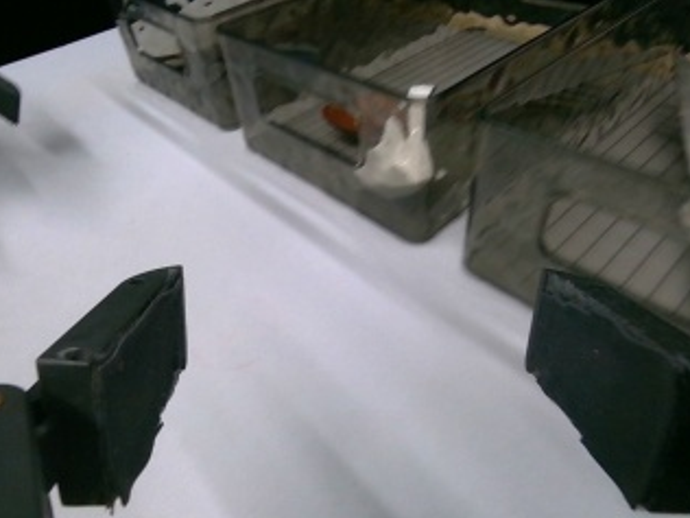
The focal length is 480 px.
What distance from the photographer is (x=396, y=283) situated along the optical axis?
219 millimetres

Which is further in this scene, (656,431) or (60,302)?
(60,302)

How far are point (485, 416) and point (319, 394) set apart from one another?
0.06 metres

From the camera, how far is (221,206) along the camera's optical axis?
0.883ft

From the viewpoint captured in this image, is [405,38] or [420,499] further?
[405,38]

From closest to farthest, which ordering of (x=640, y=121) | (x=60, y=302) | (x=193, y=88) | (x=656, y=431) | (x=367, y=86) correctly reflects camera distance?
(x=656, y=431), (x=367, y=86), (x=60, y=302), (x=640, y=121), (x=193, y=88)

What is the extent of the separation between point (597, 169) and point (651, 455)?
0.340 ft

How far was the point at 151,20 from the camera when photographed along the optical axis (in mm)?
319

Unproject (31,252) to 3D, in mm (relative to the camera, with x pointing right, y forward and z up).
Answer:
(-177, 254, 4)

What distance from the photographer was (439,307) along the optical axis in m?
0.21

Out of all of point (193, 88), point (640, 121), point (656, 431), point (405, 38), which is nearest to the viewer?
point (656, 431)

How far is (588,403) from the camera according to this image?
8.3 cm

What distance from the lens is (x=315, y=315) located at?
0.685ft

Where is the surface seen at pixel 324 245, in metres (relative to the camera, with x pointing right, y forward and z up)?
(-0.011, 0.240, 0.007)

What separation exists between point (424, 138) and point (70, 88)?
372 millimetres

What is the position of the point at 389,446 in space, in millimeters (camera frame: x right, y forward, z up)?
(15, 166, -65)

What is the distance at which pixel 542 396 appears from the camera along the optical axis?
177mm

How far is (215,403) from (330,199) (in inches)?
5.09

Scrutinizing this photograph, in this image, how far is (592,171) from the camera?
0.15 metres

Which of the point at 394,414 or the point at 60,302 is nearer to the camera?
the point at 394,414

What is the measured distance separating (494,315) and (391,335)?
4.4 centimetres

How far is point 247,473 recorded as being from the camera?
0.531 ft
